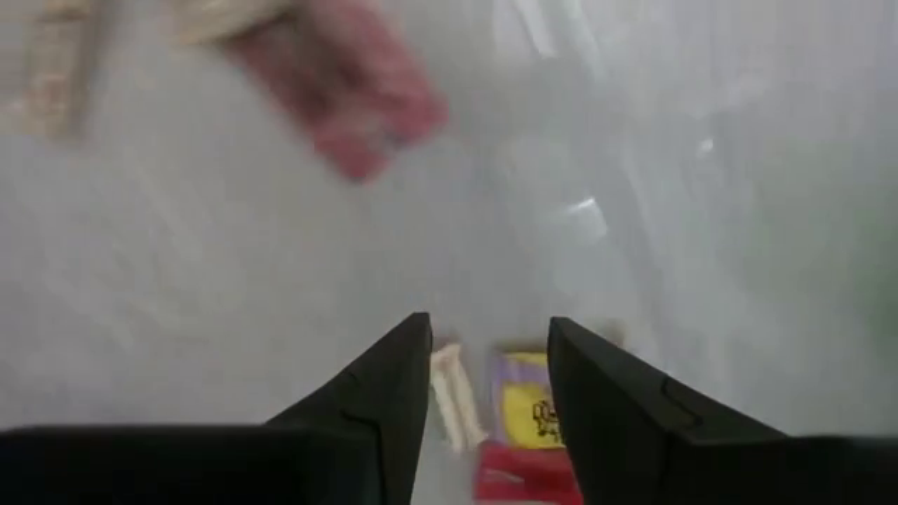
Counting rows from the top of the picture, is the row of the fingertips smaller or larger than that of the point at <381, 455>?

smaller

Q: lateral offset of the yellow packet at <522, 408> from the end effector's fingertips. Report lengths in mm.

30 mm right

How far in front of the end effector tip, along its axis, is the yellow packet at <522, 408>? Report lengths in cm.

about 11.7 cm

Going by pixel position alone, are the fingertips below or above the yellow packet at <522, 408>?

above

